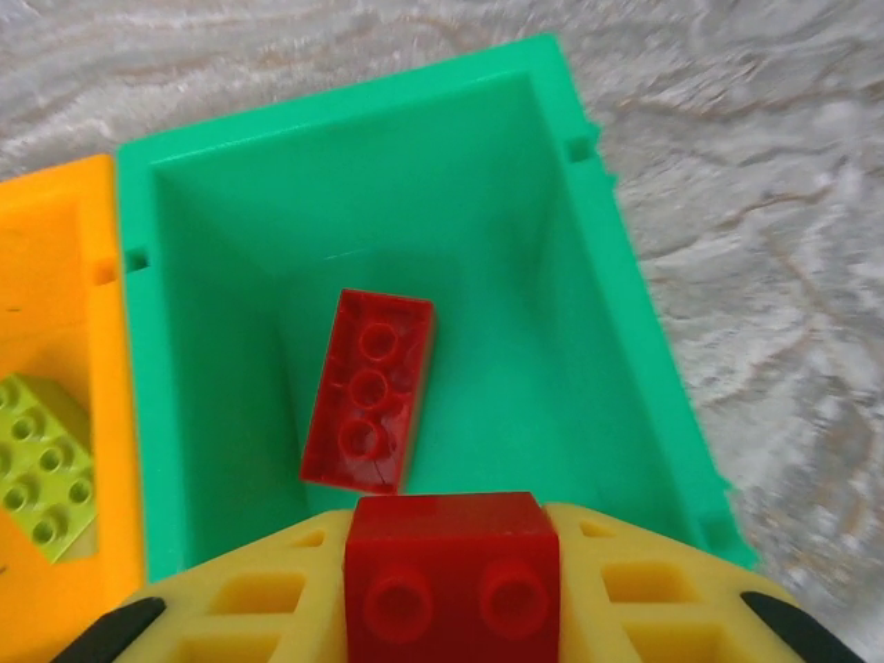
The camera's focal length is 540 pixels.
end effector tip to the studs-up lime lego seen at (47, 491) distance	16.0 centimeters
